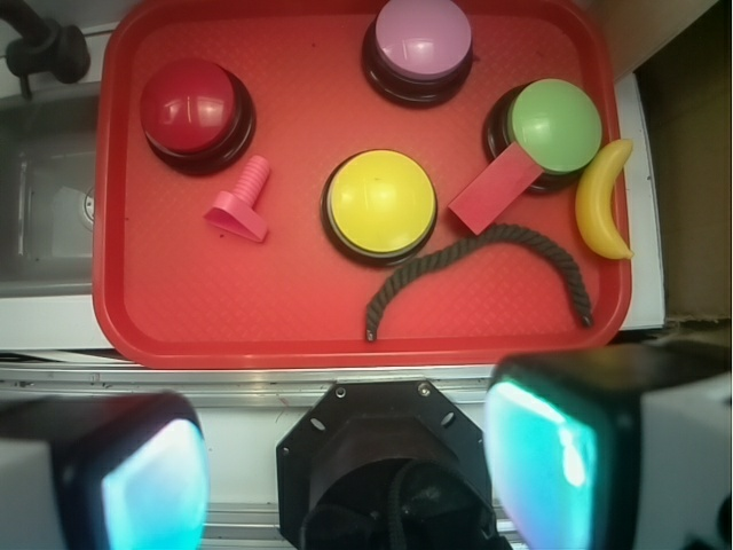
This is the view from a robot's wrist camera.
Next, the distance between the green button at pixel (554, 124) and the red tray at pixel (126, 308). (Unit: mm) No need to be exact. 358
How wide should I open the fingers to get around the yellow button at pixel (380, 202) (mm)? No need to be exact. 81
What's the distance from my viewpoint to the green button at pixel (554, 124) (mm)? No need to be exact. 269
